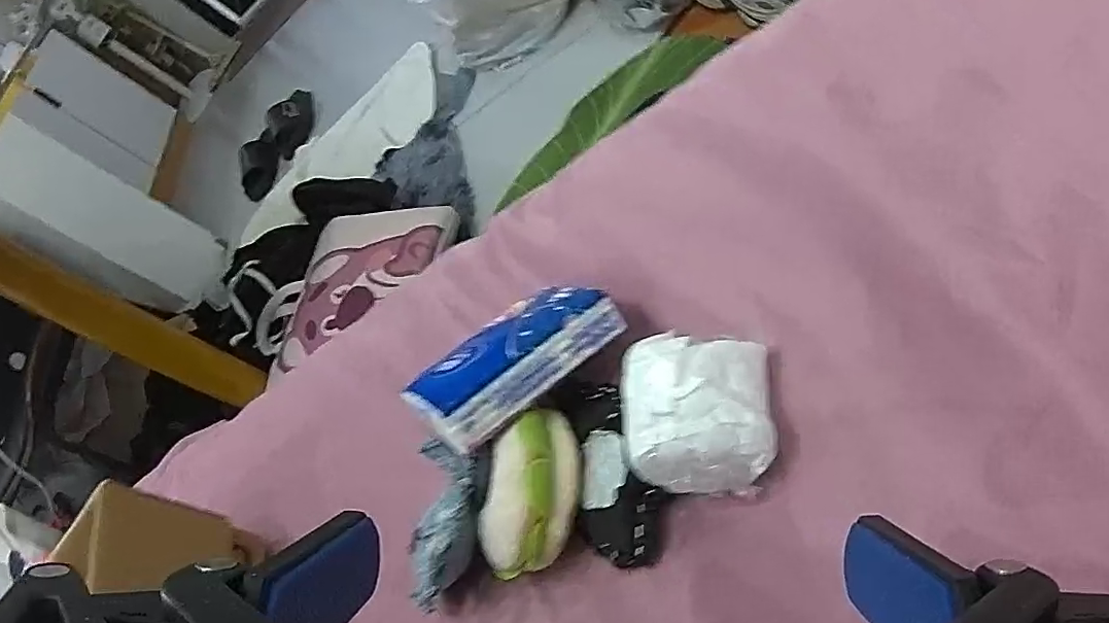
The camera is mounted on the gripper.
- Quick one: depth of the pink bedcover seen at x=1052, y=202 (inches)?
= 7.2
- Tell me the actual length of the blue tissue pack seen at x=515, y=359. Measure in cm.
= 7.2
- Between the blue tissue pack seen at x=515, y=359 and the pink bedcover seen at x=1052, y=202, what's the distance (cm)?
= 16.9
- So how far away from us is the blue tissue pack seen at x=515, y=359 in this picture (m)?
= 0.244
